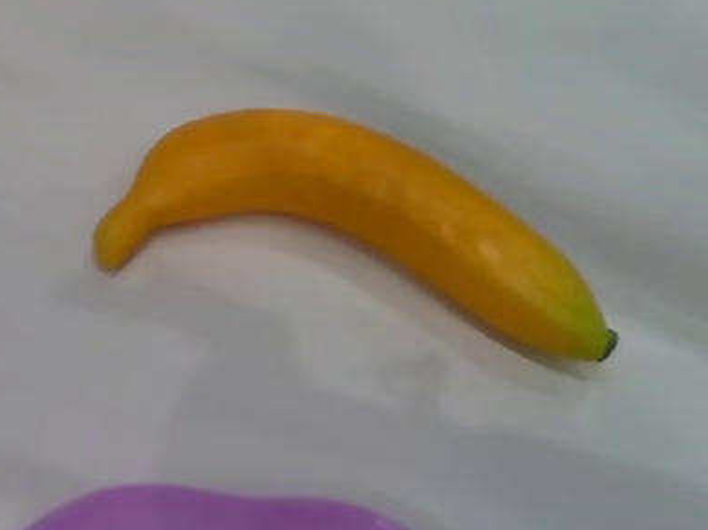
<question>What's the camera depth reading for the banana @ (368, 212), in centimetres? (Use N/A if it's out of view.)</question>
<answer>37.0 cm</answer>
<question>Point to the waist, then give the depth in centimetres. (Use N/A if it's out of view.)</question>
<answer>N/A</answer>
